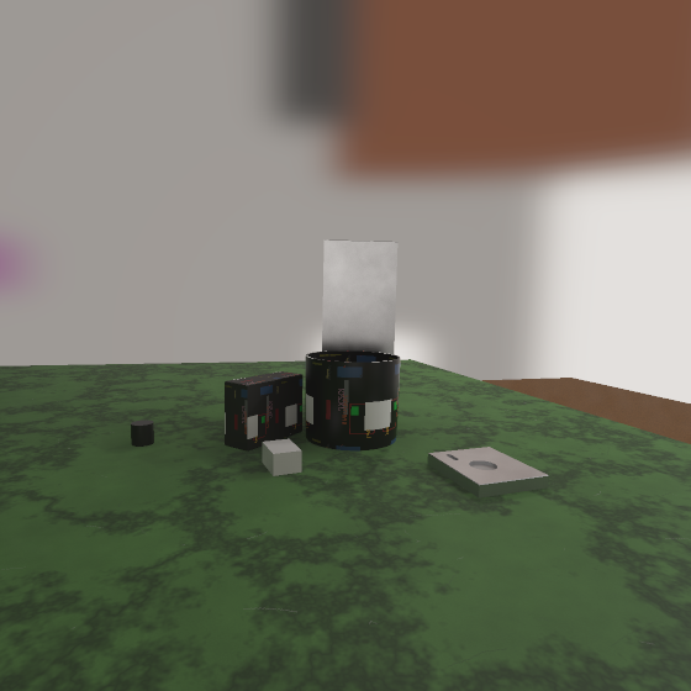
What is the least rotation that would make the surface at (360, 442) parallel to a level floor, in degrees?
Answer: 88°.
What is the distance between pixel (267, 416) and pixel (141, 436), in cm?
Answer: 13cm.
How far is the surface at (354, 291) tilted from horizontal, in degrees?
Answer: 90°.
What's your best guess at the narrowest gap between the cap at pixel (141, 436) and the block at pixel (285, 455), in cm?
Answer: 14cm.
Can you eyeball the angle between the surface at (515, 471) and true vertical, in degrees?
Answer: 90°.
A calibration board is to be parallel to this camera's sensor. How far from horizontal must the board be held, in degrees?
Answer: 84°.
